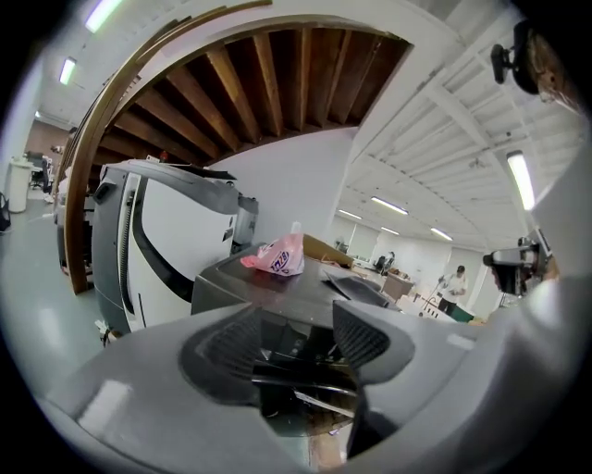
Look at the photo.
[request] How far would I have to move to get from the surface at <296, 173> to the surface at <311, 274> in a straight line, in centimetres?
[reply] 137.7 centimetres
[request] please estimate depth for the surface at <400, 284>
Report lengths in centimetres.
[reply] 322.1 centimetres
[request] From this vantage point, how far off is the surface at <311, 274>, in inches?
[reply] 19.5 inches
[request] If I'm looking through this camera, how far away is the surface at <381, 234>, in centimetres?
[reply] 494.5 centimetres
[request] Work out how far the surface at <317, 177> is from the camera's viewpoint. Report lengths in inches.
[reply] 62.3 inches
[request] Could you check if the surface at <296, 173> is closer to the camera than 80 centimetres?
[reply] No
